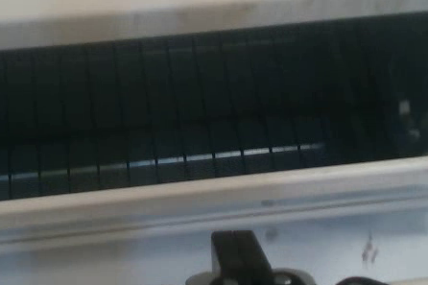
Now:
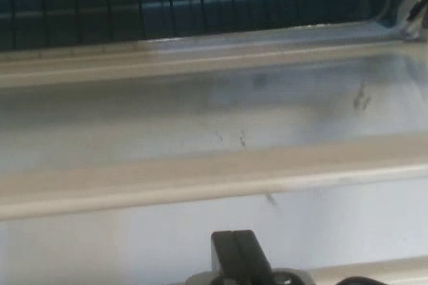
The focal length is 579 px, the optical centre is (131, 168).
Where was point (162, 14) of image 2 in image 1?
[177, 171]
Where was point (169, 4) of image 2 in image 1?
[183, 159]
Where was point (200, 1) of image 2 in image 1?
[211, 156]
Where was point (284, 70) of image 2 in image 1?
[293, 222]
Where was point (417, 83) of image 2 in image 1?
[421, 233]
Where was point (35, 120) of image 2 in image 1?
[59, 274]
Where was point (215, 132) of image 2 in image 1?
hidden
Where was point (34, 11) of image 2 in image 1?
[58, 171]
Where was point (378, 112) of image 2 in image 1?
[384, 265]
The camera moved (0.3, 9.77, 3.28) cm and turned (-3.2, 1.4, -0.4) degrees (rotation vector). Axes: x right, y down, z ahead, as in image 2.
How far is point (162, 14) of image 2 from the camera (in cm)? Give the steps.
Match in image 1: (177, 171)
Lens distortion: small
With the camera's turn undone = (177, 171) rotated by (3.2, -1.4, 0.4) degrees = (163, 139)
Disparity in y = 139 - 14 = 125 px
Pixels from centre = 139 - 168 = -29 px
Depth = (focal length × move down - pixels from centre × move ahead) / disparity = (579 × 9.77 - (-29) × 3.28) / 125 = (5656.83 - (-95.12)) / 125 = 5751.95 / 125 = 46.0 cm
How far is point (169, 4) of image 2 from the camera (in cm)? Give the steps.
Match in image 1: (183, 159)
Lens distortion: small
With the camera's turn undone = (183, 159) rotated by (3.2, -1.4, 0.4) degrees = (169, 127)
Disparity in y = 127 - 4 = 123 px
Pixels from centre = 127 - 168 = -41 px
Depth = (focal length × move down - pixels from centre × move ahead) / disparity = (579 × 9.77 - (-41) × 3.28) / 123 = (5656.83 - (-134.48)) / 123 = 5791.31 / 123 = 47.1 cm
